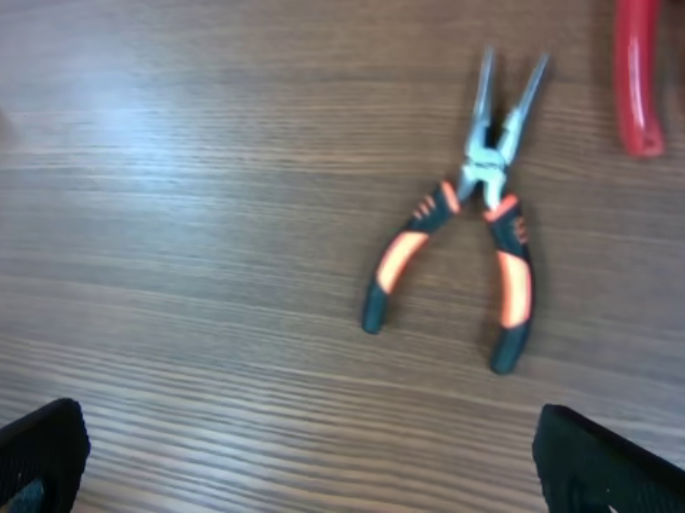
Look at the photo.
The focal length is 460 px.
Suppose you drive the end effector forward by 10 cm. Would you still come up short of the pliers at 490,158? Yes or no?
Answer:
yes
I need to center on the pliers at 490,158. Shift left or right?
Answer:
I'd say right.
